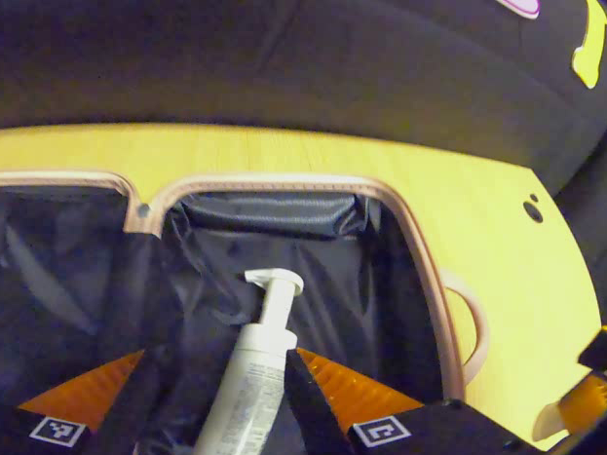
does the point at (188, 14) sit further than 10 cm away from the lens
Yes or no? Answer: yes
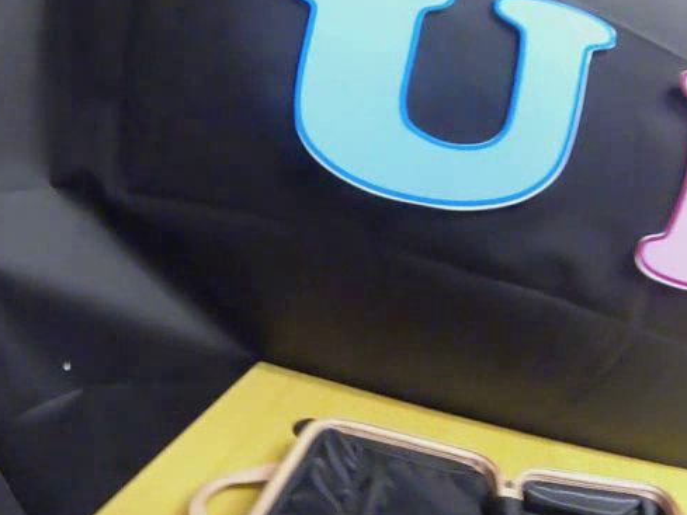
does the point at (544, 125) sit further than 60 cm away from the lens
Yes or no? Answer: no
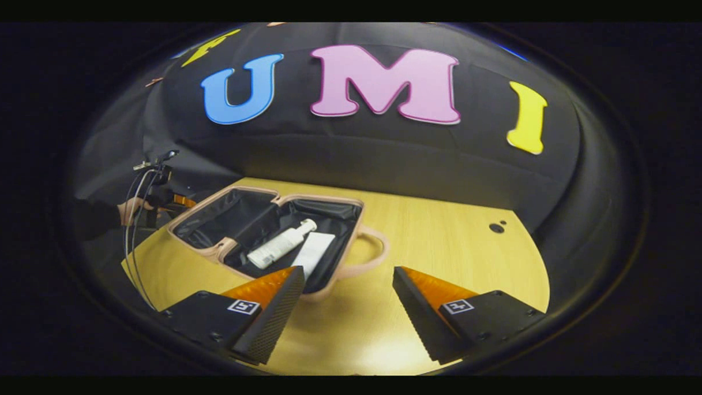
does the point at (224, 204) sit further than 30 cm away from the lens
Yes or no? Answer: yes
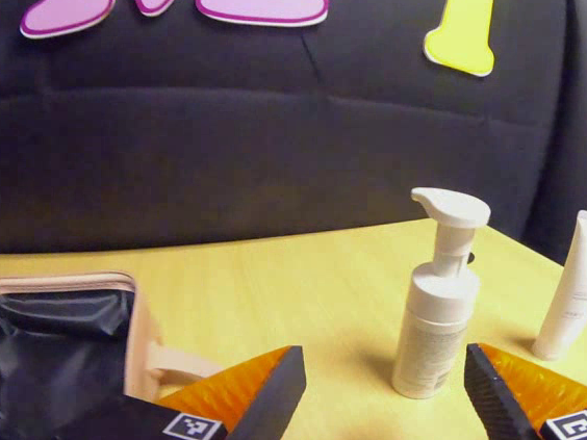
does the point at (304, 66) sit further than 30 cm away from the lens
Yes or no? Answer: yes
